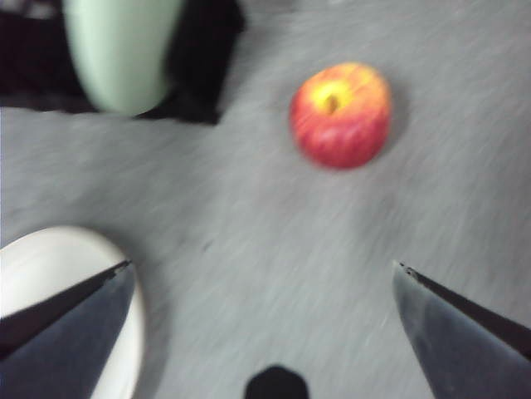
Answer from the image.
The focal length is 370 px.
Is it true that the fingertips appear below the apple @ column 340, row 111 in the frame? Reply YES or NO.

YES.

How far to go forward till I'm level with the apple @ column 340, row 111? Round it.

Roughly 6 in.

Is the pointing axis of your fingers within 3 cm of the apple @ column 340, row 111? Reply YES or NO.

NO

